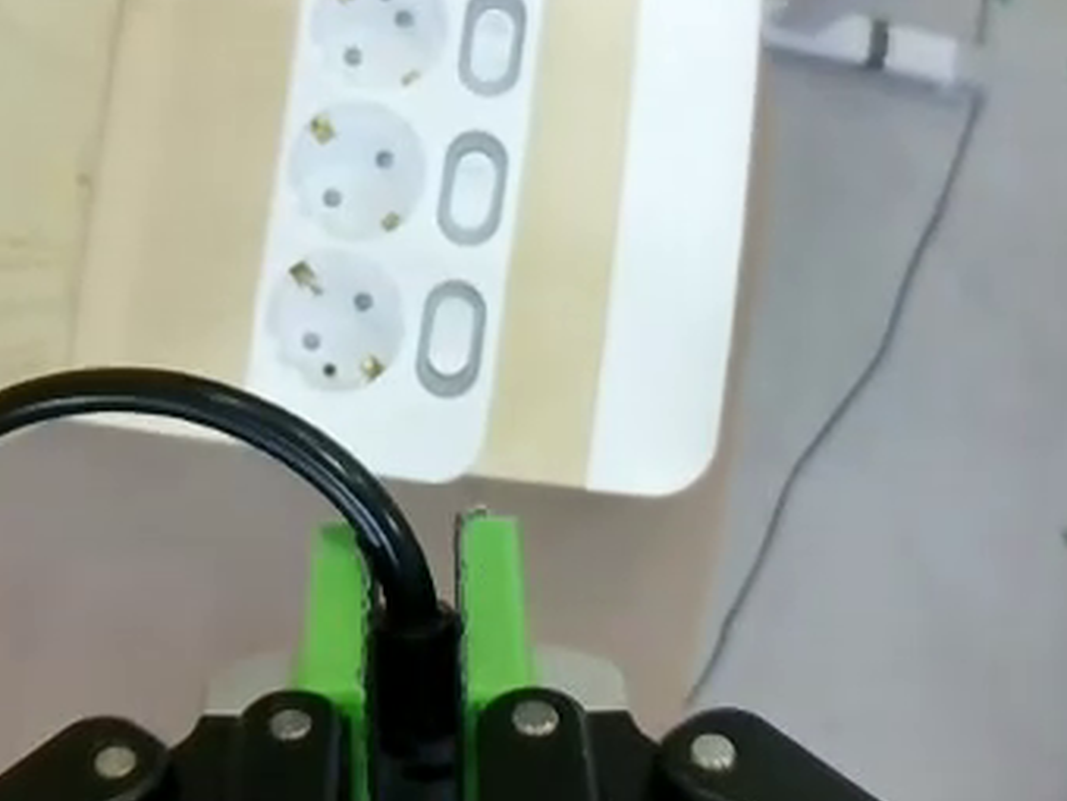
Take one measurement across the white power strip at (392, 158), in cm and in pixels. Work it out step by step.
Physical size ~ 6.6 cm
Edges: (287, 144), (523, 177)
Apparent size = sqrt((523 - 287)**2 + (177 - 144)**2) = 238 px
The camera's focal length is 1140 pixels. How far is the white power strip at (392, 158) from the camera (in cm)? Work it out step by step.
Depth = focal length * physical size / apparent size = 1140 * 6.6 / 238 = 31.6 cm
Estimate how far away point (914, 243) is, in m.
1.273
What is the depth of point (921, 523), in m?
1.272
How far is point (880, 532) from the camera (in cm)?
127.3
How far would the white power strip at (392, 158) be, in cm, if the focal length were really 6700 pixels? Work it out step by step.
Depth = focal length * physical size / apparent size = 6700 * 6.6 / 238 = 185.8 cm
